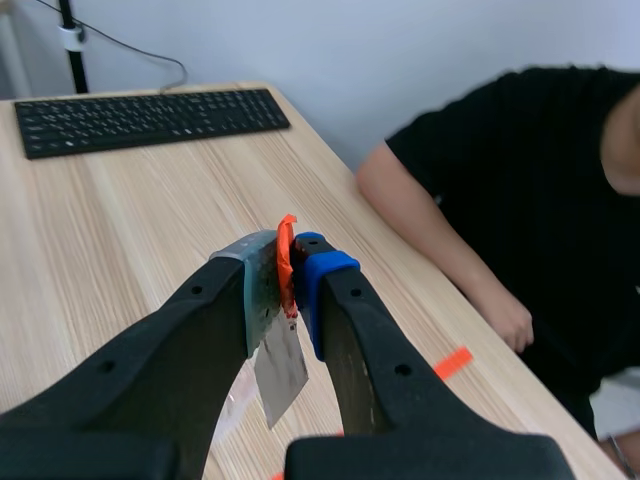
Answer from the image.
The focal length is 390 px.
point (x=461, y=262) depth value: 0.59 m
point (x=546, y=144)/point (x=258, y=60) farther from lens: point (x=258, y=60)
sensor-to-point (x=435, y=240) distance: 0.60 m
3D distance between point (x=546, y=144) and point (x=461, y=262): 0.20 m
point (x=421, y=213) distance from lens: 0.61 m
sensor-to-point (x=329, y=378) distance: 0.44 m
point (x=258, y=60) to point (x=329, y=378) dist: 0.65 m
